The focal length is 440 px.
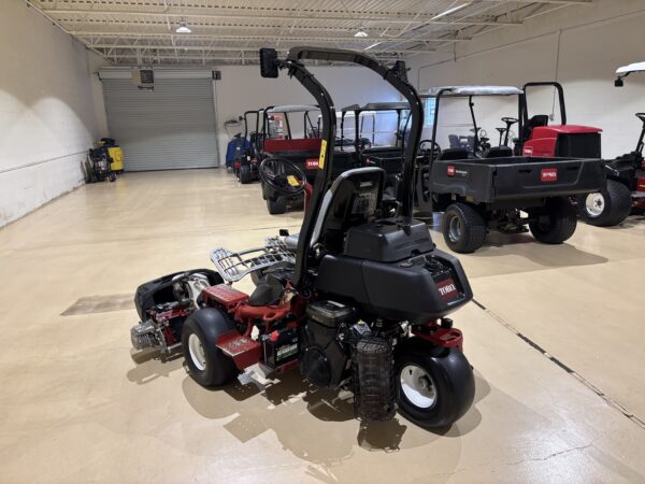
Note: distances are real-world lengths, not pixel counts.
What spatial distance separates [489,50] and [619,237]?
8.41 meters

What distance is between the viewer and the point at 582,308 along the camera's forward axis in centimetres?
352

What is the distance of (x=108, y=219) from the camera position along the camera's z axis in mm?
7422

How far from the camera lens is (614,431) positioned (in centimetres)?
212

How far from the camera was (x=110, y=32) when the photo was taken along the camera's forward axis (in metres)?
11.3

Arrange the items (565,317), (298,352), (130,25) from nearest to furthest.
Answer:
(298,352), (565,317), (130,25)

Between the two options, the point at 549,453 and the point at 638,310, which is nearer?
the point at 549,453

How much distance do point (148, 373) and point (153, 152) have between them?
14.7 m

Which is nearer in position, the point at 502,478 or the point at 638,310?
the point at 502,478

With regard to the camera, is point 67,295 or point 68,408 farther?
point 67,295

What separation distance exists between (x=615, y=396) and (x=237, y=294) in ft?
7.12

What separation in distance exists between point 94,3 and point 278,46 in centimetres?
597

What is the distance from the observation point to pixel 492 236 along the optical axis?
5801mm

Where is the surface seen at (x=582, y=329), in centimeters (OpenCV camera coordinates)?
(185, 63, 316)

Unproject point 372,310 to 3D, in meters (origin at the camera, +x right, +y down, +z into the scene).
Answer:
(0.23, 0.32, 2.07)

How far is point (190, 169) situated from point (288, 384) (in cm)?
1480

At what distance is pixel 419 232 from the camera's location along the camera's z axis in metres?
2.13

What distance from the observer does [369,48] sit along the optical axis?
14.9 metres

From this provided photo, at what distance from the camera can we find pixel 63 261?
5.10m

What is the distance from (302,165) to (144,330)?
514 centimetres

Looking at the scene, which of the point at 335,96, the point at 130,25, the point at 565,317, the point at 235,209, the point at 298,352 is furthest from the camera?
the point at 335,96

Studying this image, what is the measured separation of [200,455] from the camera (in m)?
2.03

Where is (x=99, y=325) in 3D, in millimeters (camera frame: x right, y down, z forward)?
(-1727, 645, 3428)
